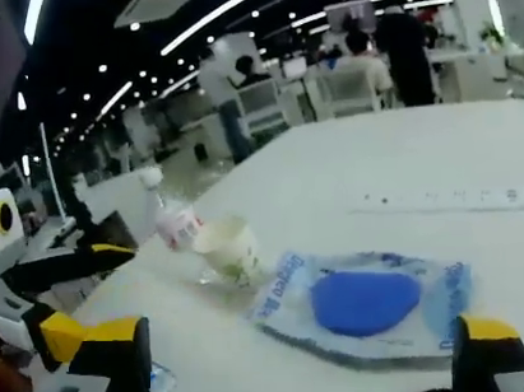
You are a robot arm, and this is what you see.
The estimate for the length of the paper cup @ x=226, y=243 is 3.8 inches.
